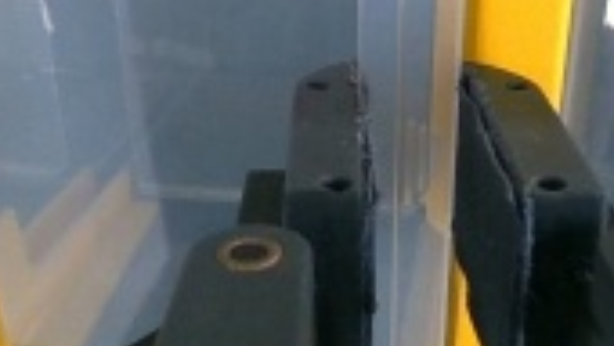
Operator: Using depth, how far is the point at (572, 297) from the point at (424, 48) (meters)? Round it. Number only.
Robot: 0.03
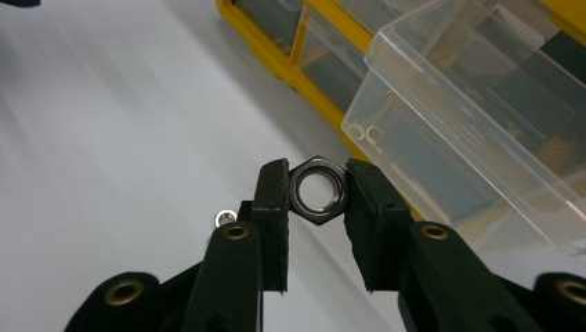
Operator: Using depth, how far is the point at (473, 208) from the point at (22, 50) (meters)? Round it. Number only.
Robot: 0.47
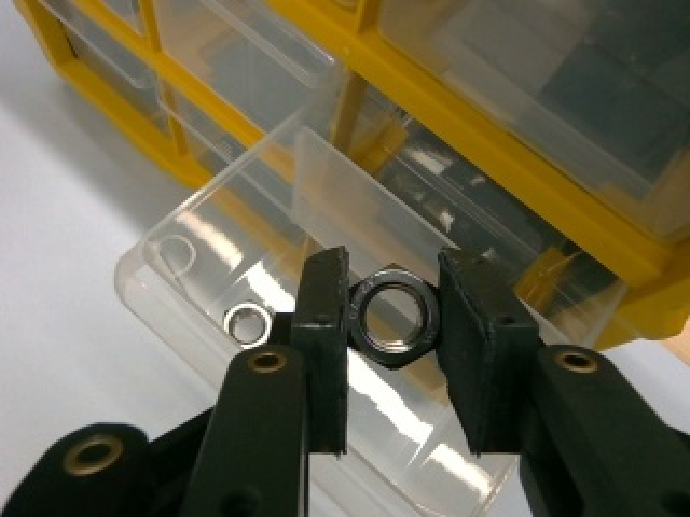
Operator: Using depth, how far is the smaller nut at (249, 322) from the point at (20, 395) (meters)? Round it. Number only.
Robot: 0.14
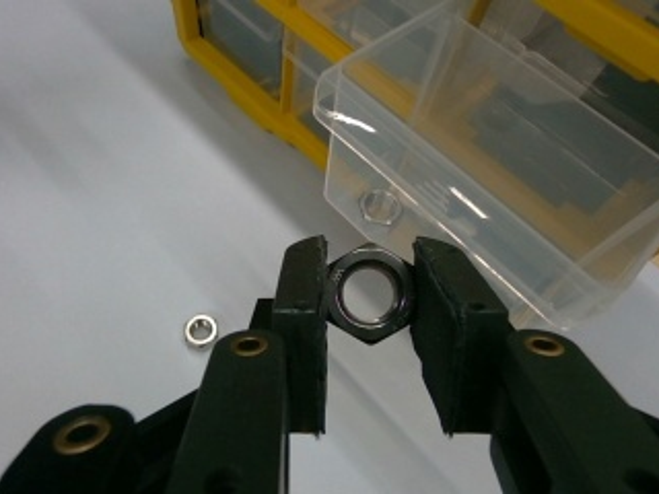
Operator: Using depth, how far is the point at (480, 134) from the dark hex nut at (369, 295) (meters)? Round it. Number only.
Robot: 0.14
